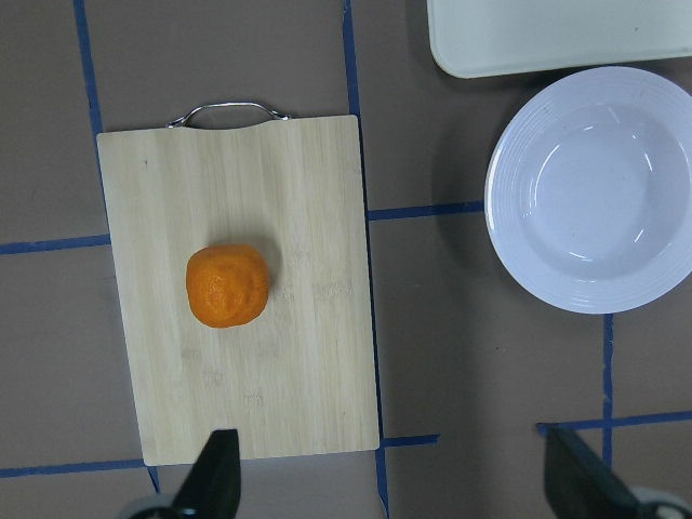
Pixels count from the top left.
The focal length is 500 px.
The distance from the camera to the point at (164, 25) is 18 inches.
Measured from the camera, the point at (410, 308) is 20 inches away.
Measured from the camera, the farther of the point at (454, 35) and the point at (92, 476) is the point at (92, 476).
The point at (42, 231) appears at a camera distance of 19 inches.
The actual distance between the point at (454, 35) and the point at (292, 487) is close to 19 inches.
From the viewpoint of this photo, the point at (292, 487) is 21 inches away.
